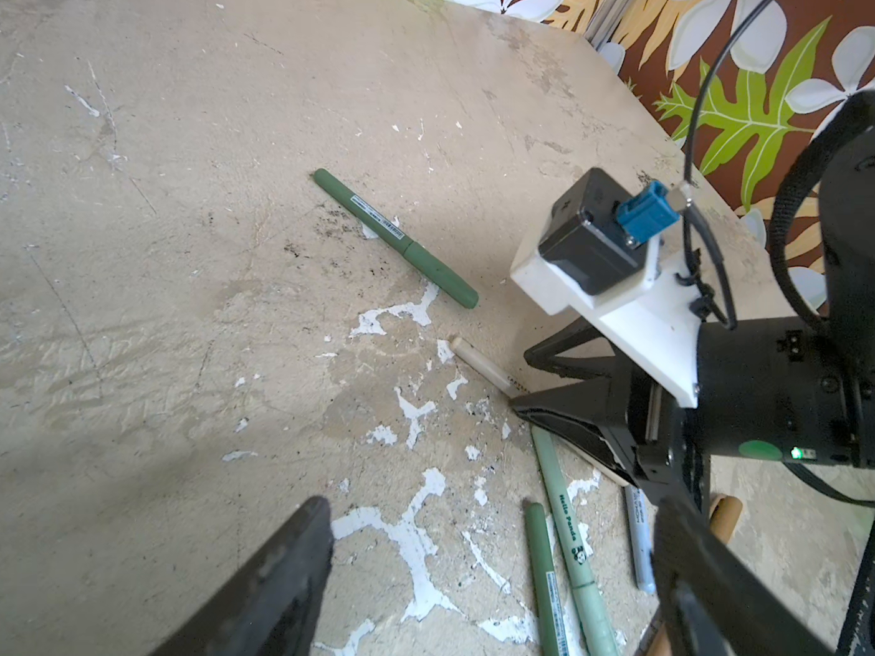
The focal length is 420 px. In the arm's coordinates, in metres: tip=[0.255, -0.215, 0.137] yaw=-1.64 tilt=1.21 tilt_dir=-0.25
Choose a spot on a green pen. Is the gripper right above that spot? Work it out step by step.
Green pen: pixel (418, 256)
Where the gripper would land: (360, 597)
Gap right in the image ≈ 0.001 m
Gap up in the image ≈ 0.175 m
Image right, in the arm's axes = (cos(yaw), sin(yaw)) = (cos(-1.64), sin(-1.64)) = (-0.069, -0.998)
Image up, in the arm's axes = (-sin(yaw), cos(yaw)) = (0.998, -0.069)
Move = gap right · image right + gap up · image up = 0.001 · (-0.069, -0.998) + 0.175 · (0.998, -0.069) = (0.175, -0.013) m
Target = tip + move = (0.255, -0.215) + (0.175, -0.013) = (0.430, -0.228) m
Length of the move = √(0.175² + (-0.013)²) = 0.175 m
Lined up (within 0.02 m)? 0.175 ≥ 0.02, so no
